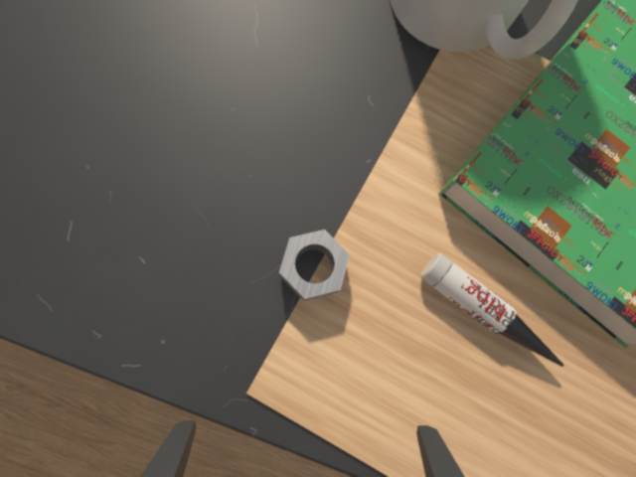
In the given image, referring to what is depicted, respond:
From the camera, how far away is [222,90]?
9.87 inches

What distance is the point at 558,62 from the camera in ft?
0.784

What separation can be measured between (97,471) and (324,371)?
73.1 centimetres

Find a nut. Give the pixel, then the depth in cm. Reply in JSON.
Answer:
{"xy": [323, 246], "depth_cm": 21.7}

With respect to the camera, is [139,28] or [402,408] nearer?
[402,408]

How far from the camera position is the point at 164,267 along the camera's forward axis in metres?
0.227

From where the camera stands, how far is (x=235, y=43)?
258 millimetres

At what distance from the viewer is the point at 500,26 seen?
0.234m

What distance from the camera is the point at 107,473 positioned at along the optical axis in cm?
73.7

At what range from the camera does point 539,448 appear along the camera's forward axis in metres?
0.217

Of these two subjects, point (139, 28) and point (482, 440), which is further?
point (139, 28)

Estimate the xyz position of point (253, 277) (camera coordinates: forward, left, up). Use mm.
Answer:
(229, 35, -21)

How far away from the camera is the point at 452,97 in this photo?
0.843 ft

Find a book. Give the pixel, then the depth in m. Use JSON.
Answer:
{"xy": [568, 173], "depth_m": 0.225}

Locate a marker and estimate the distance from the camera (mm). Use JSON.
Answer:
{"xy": [483, 304], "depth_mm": 214}

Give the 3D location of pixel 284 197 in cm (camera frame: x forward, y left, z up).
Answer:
(23.9, 1.9, 2.3)

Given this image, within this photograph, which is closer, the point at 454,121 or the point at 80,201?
the point at 80,201

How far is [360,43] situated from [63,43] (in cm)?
17.9

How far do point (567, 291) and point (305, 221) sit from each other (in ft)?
0.491

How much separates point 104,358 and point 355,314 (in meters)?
0.131
